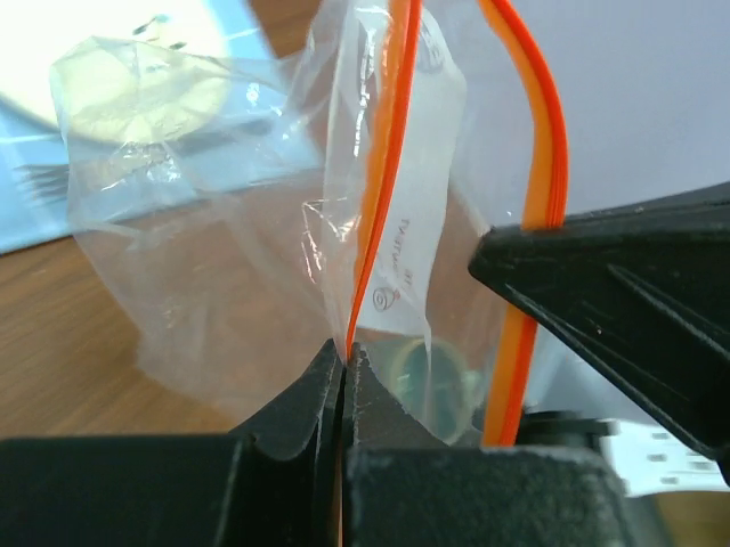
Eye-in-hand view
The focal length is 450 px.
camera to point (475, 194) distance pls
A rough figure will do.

67cm

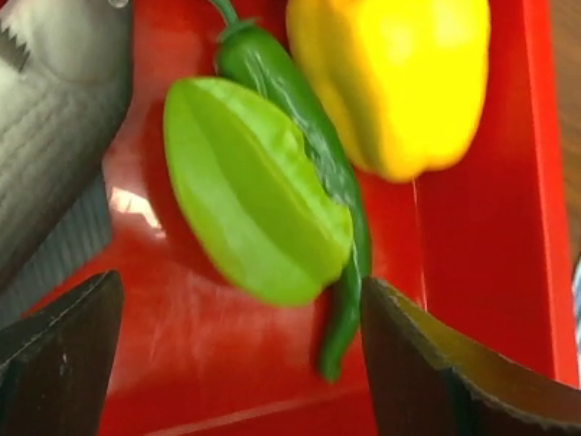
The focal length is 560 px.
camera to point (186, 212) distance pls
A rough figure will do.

20cm

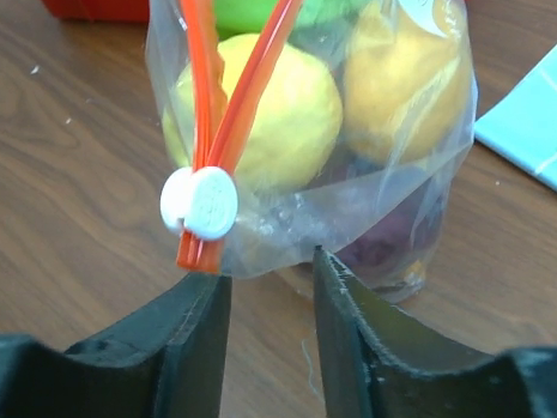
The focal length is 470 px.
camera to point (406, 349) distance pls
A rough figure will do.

8cm

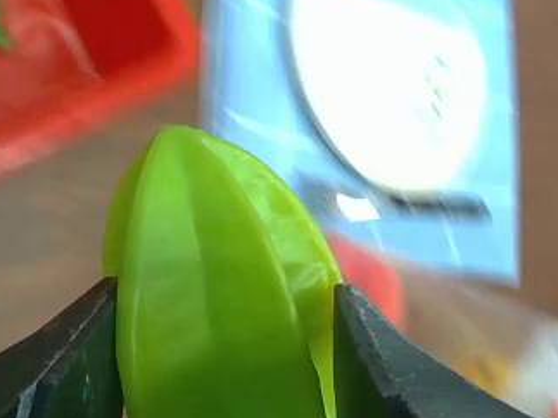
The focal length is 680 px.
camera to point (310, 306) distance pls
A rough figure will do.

14cm

